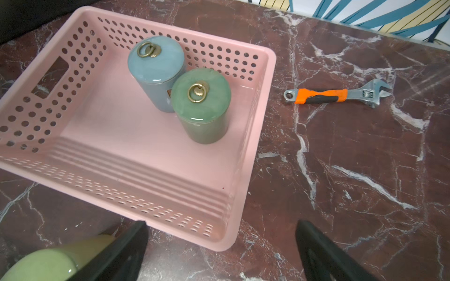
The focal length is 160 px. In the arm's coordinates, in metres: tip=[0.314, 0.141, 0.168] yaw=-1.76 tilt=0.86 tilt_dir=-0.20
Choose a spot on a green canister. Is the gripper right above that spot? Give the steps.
Green canister: pixel (200, 97)
Going straight down, the gripper lands at: (220, 217)
Gap right in the image ≈ -0.027 m
Gap up in the image ≈ 0.129 m
Image right, in the arm's axes = (cos(yaw), sin(yaw)) = (cos(-1.76), sin(-1.76)) = (-0.188, -0.982)
Image up, in the arm's axes = (-sin(yaw), cos(yaw)) = (0.982, -0.188)
Move = gap right * image right + gap up * image up = -0.027 * (-0.188, -0.982) + 0.129 * (0.982, -0.188) = (0.132, 0.002) m
New position = tip + move = (0.314, 0.141) + (0.132, 0.002) = (0.446, 0.143) m
Distance to move = sqrt(0.132^2 + 0.002^2) = 0.132 m
Lined up (within 0.02 m)? 0.132 >= 0.02, so no
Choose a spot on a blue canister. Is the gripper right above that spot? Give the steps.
Blue canister: pixel (157, 66)
Going straight down, the gripper lands at: (220, 217)
Gap right in the image ≈ -0.090 m
Gap up in the image ≈ 0.175 m
Image right, in the arm's axes = (cos(yaw), sin(yaw)) = (cos(-1.76), sin(-1.76)) = (-0.188, -0.982)
Image up, in the arm's axes = (-sin(yaw), cos(yaw)) = (0.982, -0.188)
Move = gap right * image right + gap up * image up = -0.090 * (-0.188, -0.982) + 0.175 * (0.982, -0.188) = (0.189, 0.055) m
New position = tip + move = (0.314, 0.141) + (0.189, 0.055) = (0.503, 0.196) m
Distance to move = sqrt(0.189^2 + 0.055^2) = 0.197 m
Lined up (within 0.02 m)? 0.197 >= 0.02, so no
